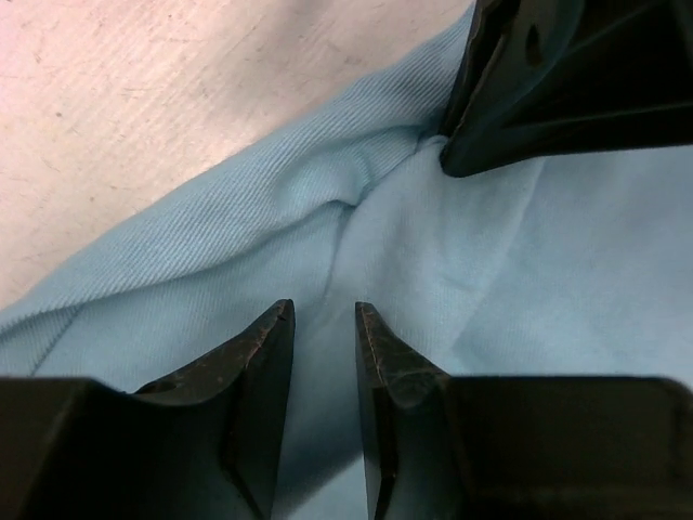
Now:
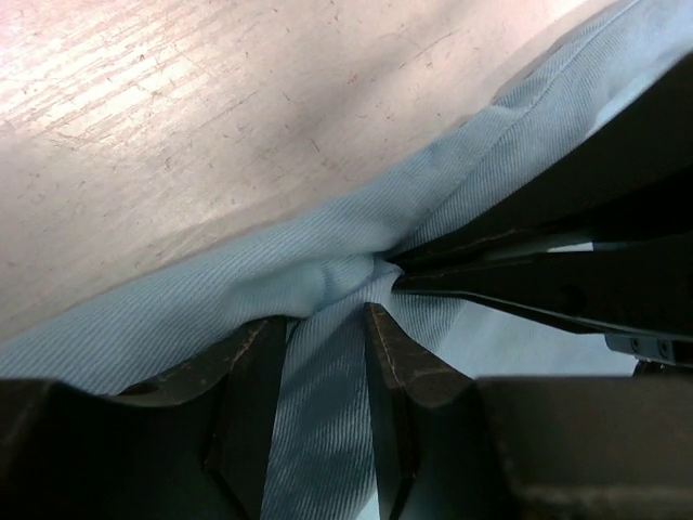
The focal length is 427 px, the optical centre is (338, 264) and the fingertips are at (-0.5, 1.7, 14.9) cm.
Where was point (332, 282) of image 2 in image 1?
[371, 163]
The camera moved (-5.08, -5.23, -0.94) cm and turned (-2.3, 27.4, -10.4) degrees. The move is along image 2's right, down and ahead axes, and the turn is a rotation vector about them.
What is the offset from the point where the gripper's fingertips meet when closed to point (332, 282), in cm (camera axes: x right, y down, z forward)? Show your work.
In image 1: (371, 163)
Lens distortion: small
Without the rotation = (371, 163) rotated by (2.3, -27.4, 10.4) degrees = (179, 125)
Shift in y = 125 - 282 = -157 px
Pixels from centre = 125 - 264 = -139 px
Depth = (focal length × move down - pixels from centre × move ahead) / shift = (427 × (-5.23) - (-139) × (-0.94)) / (-157) = (-2233.21 - 130.66) / (-157) = -2363.87 / (-157) = 15.1 cm
Right of the camera = (x - centre x) × depth / focal length = (332 - 338) × 15.1 / 427 = -0.2 cm
Down from the camera = (y - centre y) × depth / focal length = (282 - 264) × 15.1 / 427 = 0.6 cm
From the fingertips = (right, down, depth) - fingertips = (-0.2, 0.6, 15.1) - (-0.5, 1.7, 14.9) = (0.3, -1.1, 0.2) cm
Between the fingers? maybe
